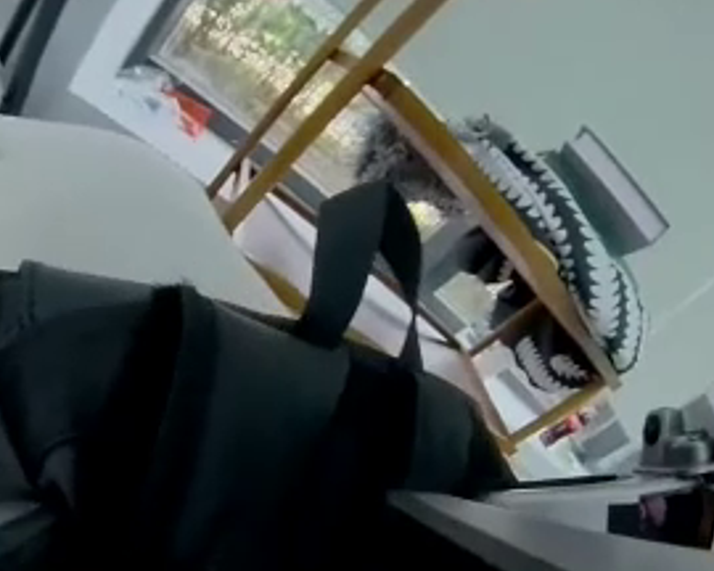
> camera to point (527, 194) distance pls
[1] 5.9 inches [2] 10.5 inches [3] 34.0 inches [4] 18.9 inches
4
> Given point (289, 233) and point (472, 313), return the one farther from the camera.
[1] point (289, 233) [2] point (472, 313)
2
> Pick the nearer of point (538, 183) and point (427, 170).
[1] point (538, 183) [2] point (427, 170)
1
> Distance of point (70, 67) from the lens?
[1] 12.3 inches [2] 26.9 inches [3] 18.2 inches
3
